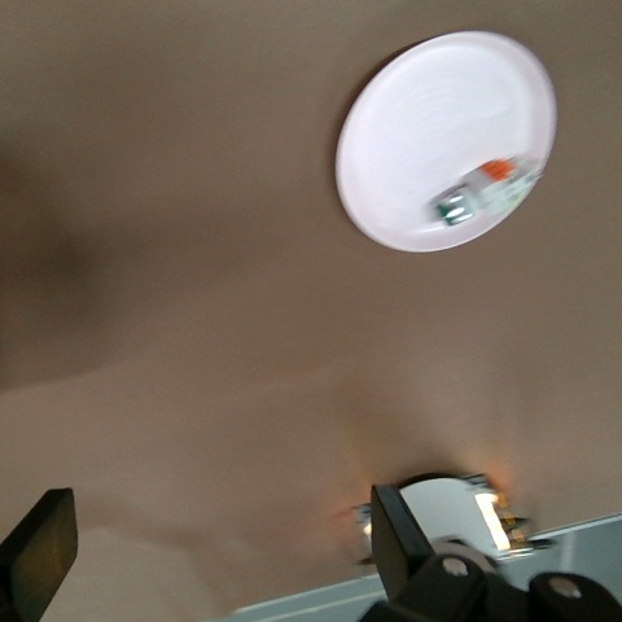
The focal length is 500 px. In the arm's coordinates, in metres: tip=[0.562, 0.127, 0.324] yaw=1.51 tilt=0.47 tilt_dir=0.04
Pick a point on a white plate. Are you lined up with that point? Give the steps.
White plate: pixel (465, 100)
Spot straight below the gripper: (220, 174)
Gap right in the image ≈ 0.208 m
Gap up in the image ≈ 0.058 m
Image right, in the arm's axes = (cos(yaw), sin(yaw)) = (cos(1.51), sin(1.51)) = (0.061, 0.998)
Image up, in the arm's axes = (-sin(yaw), cos(yaw)) = (-0.998, 0.061)
Move = gap right × image right + gap up × image up = 0.208 × (0.061, 0.998) + 0.058 × (-0.998, 0.061) = (-0.045, 0.211) m
Target = tip + move = (0.562, 0.127) + (-0.045, 0.211) = (0.517, 0.338) m
Length of the move = √((-0.045)² + 0.211²) = 0.216 m
Lined up (within 0.02 m)? 0.216 ≥ 0.02, so no
